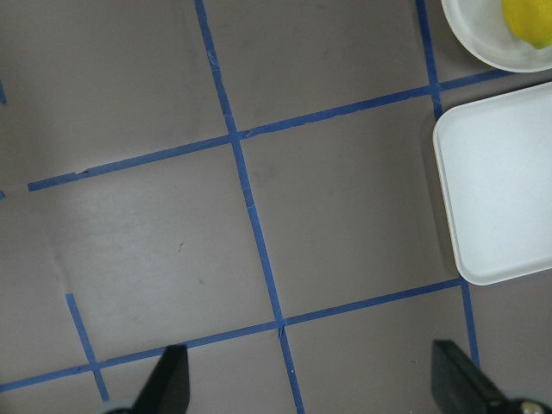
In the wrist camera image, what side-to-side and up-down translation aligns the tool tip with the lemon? right by 248 mm, then up by 225 mm
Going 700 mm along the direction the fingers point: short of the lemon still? no
